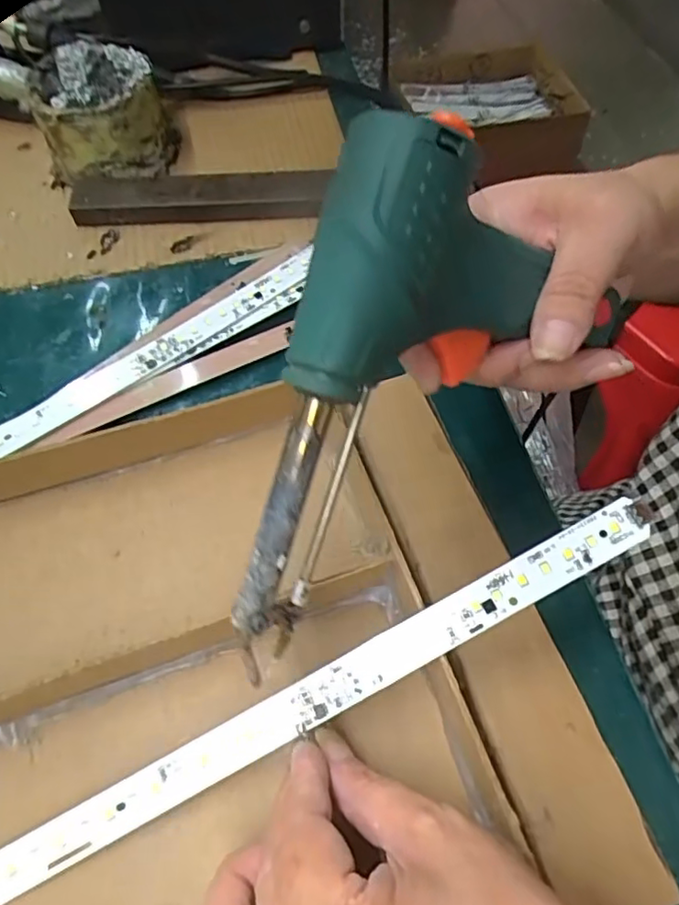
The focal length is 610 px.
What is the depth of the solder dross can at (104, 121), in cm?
40.3
